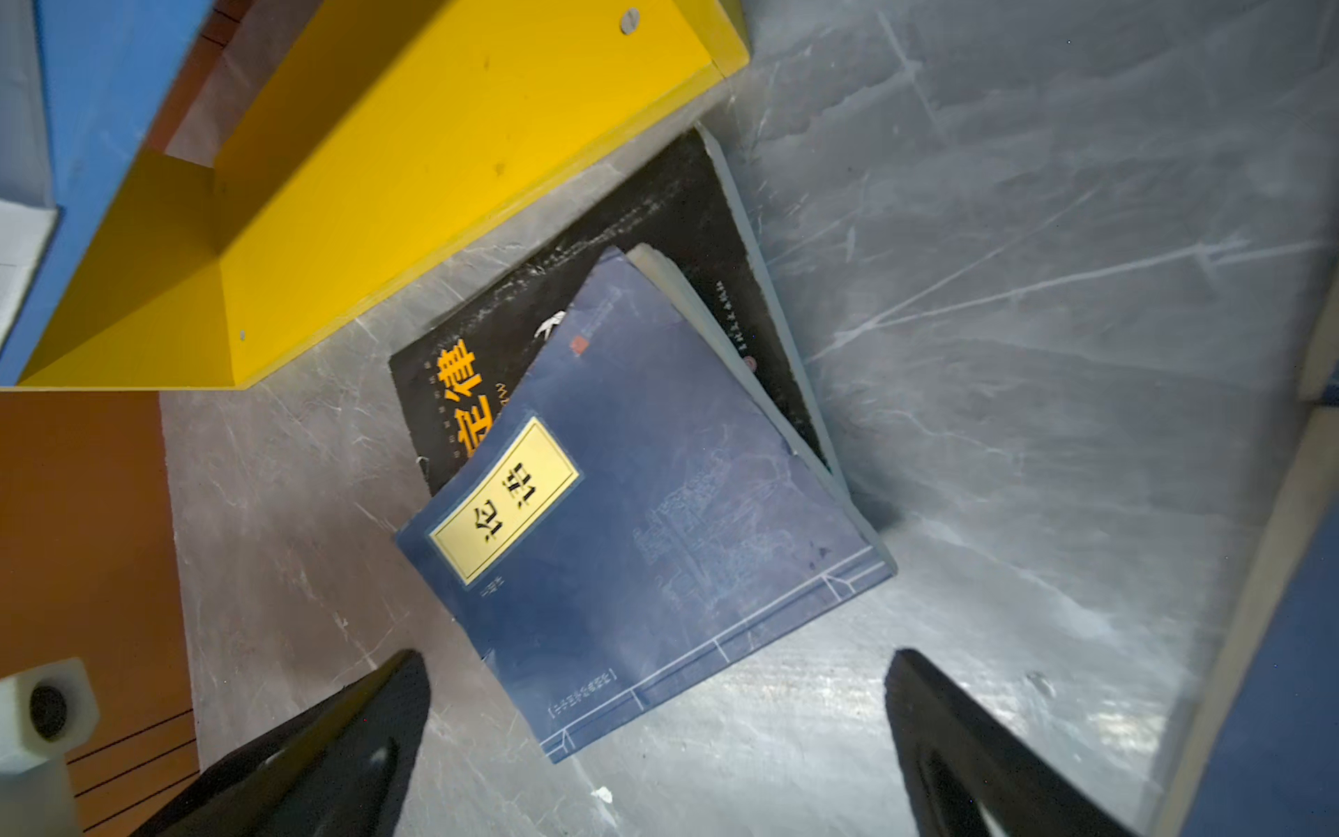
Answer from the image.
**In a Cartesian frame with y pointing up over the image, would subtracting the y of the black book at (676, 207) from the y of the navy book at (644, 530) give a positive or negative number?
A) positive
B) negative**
B) negative

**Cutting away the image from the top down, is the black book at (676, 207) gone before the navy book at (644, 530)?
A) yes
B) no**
A) yes

